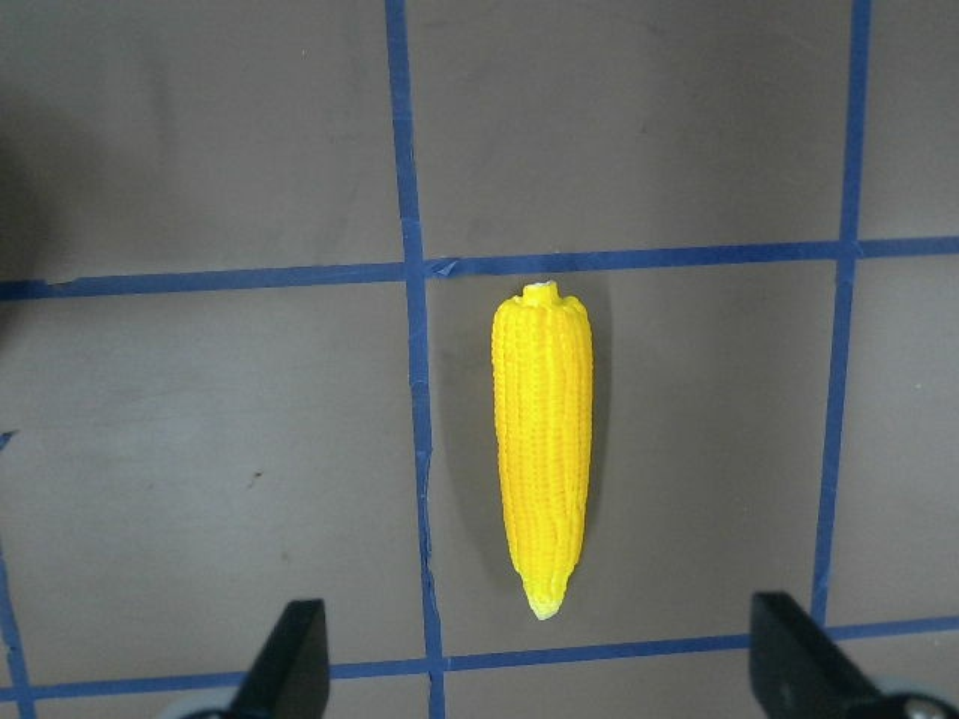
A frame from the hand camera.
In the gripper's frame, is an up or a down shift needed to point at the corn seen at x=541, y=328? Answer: Up
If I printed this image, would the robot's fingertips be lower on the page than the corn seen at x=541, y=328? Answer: Yes
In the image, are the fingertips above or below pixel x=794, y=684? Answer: Above
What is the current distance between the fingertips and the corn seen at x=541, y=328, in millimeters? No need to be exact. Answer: Around 198mm
